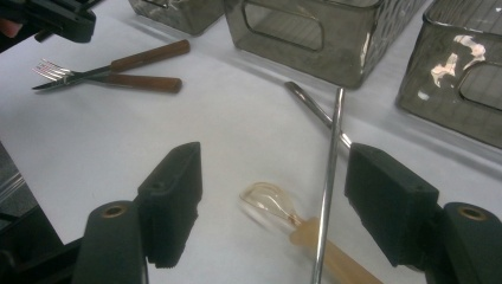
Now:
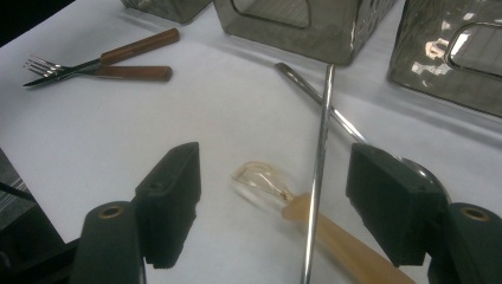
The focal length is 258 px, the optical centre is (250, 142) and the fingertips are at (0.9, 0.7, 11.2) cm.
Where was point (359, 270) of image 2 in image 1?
out of view
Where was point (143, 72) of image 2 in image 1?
[153, 83]
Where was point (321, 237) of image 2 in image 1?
[328, 263]
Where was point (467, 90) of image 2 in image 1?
[474, 122]
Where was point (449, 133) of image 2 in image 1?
[455, 163]
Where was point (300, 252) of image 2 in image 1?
[306, 277]
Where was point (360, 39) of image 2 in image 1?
[371, 63]
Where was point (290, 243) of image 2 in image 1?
[297, 267]
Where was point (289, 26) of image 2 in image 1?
[300, 47]
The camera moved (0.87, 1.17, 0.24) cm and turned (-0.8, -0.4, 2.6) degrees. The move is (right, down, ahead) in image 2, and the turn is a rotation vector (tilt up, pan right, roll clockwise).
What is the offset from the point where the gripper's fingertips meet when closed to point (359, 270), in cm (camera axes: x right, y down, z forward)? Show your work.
Match in image 1: out of view, so can't triangulate
Estimated depth ≈ 13.2 cm
Right of the camera = (x - centre x) × depth / focal length = (359 - 250) × 13.2 / 258 = 5.6 cm
Down from the camera = (y - centre y) × depth / focal length = (270 - 142) × 13.2 / 258 = 6.5 cm
From the fingertips = (right, down, depth) - fingertips = (5.6, 6.5, 13.2) - (0.9, 0.7, 11.2) = (4.7, 5.8, 2.0) cm
Between the fingers? no
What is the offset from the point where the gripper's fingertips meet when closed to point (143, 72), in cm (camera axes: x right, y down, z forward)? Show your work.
Match in image 1: (153, 83)
Lens distortion: small
Without the rotation = (153, 83) rotated by (0.8, 0.4, -2.6) degrees = (152, 84)
Disparity in y = 84 - 72 = 12 px
Pixels from centre = 84 - 142 = -58 px
Depth = (focal length × move down - pixels from centre × move ahead) / disparity = (258 × 1.17 - (-58) × 0.24) / 12 = (301.86 - (-13.92)) / 12 = 315.78 / 12 = 26.3 cm
Right of the camera = (x - centre x) × depth / focal length = (143 - 250) × 26.3 / 258 = -10.9 cm
Down from the camera = (y - centre y) × depth / focal length = (72 - 142) × 26.3 / 258 = -7.1 cm
From the fingertips = (right, down, depth) - fingertips = (-10.9, -7.1, 26.3) - (0.9, 0.7, 11.2) = (-11.8, -7.8, 15.1) cm
Between the fingers? no
